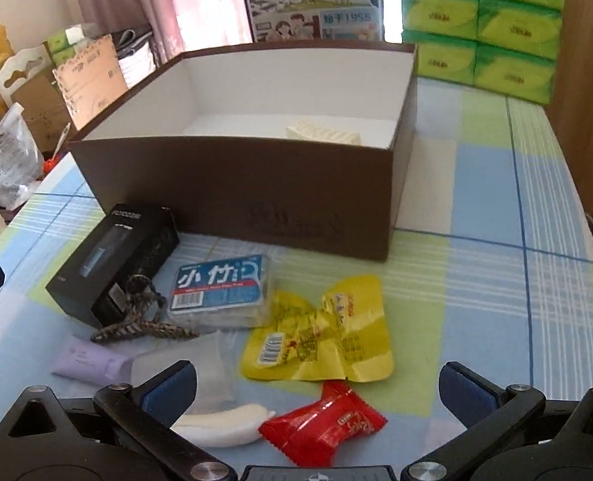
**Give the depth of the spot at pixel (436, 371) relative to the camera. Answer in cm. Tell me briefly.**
23.9 cm from the camera.

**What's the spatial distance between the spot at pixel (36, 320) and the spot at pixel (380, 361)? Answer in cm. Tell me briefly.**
About 34.9 cm.

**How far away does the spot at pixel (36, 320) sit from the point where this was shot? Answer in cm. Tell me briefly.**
Roughly 32.2 cm.

